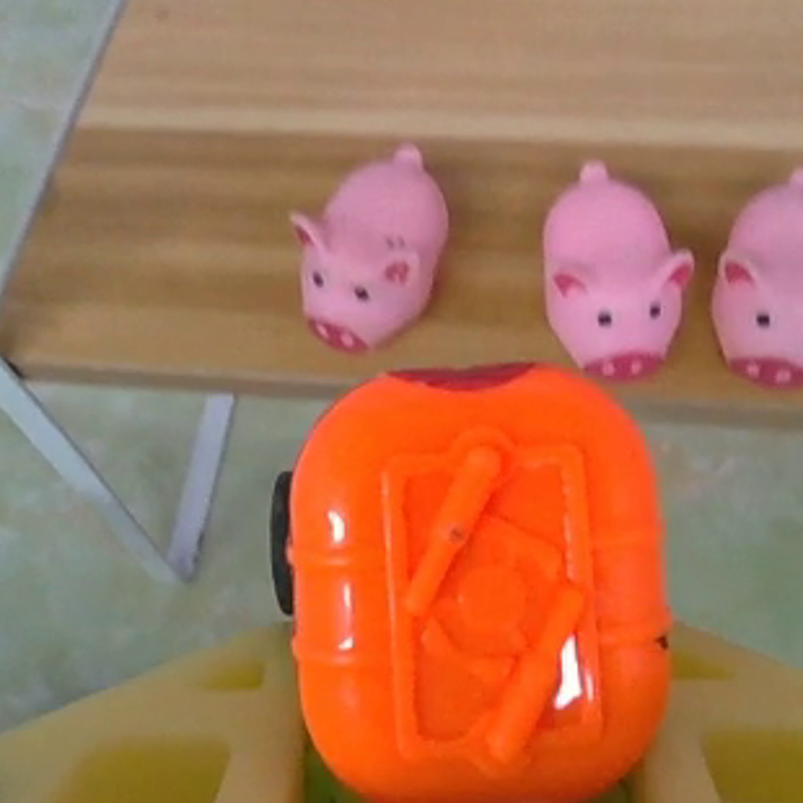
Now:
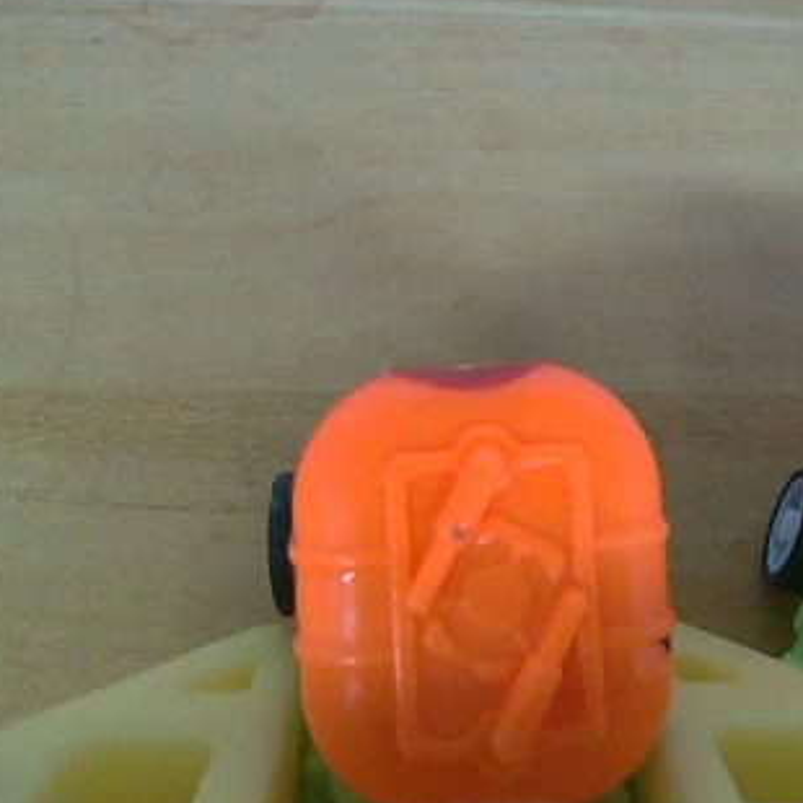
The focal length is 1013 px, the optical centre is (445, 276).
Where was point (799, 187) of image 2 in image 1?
out of view
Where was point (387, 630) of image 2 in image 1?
moved
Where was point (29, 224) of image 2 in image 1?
out of view
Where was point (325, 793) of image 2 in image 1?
on the gripper
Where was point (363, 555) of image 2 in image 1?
moved
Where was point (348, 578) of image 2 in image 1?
moved
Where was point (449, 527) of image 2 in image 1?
moved
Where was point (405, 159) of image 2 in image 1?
out of view
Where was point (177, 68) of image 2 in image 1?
out of view
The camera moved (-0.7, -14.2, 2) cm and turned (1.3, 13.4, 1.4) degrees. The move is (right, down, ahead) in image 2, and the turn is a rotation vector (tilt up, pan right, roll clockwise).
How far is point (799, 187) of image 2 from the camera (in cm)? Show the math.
Match in image 1: out of view, so can't triangulate
Depth ≈ 14.6 cm
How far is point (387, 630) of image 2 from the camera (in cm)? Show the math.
Match in image 1: it moved, so can't triangulate
Depth ≈ 6.1 cm
